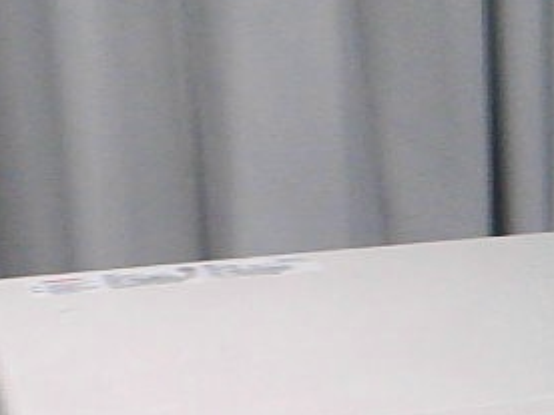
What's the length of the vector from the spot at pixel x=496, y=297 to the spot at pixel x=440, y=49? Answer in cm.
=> about 29.4 centimetres
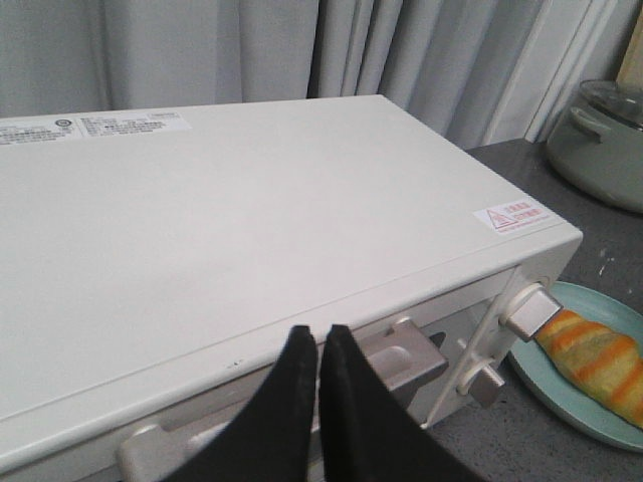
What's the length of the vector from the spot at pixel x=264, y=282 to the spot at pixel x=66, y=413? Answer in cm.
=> about 8.6 centimetres
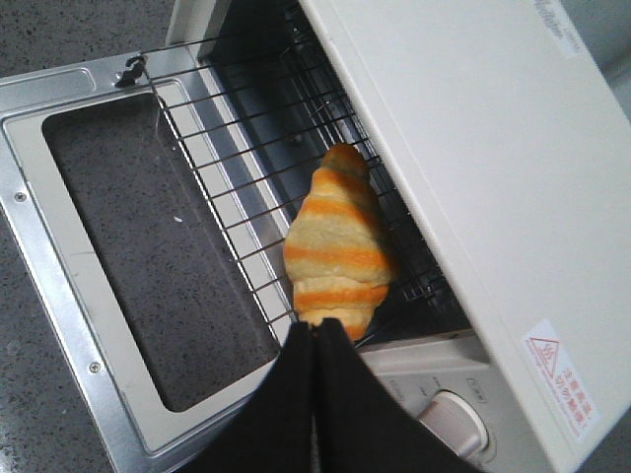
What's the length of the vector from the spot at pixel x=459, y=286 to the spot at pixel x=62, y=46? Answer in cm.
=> about 36.3 centimetres
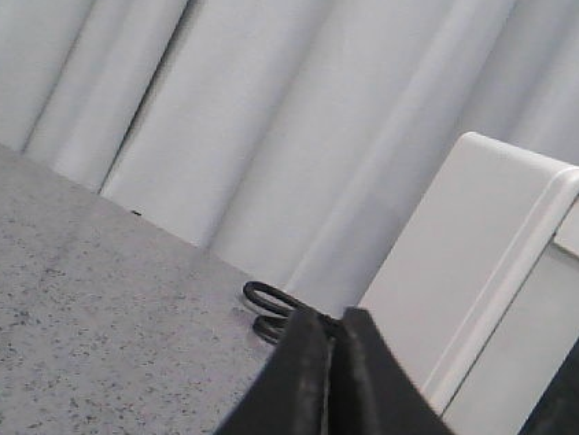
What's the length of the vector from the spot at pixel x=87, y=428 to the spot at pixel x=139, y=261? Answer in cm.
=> about 21.1 centimetres
